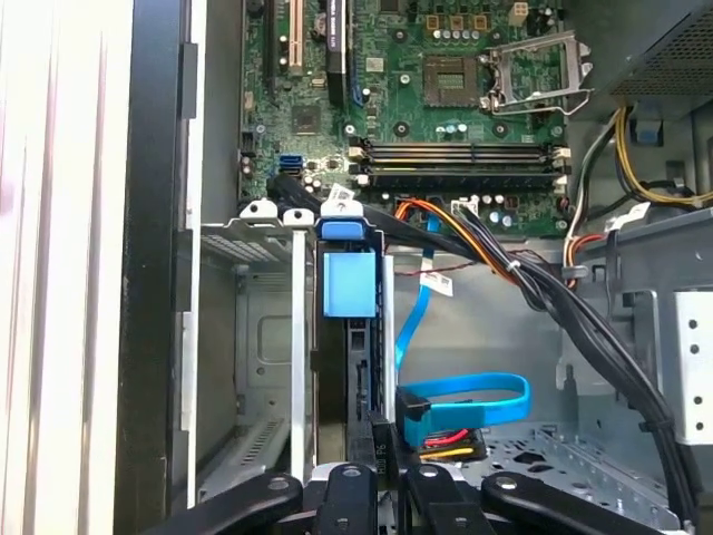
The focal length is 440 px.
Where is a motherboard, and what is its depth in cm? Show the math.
Location: (368, 94)
Edge pixels: (243, 118), (563, 118)
Span in pixels = 563 - 243 = 320 px
Real span ~ 24.1 cm
Distance = focal length * real span / span in pixels = 440 * 24.1 / 320 = 33.1 cm
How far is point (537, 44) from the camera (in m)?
0.328
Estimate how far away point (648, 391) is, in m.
0.207
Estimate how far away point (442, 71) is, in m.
0.334
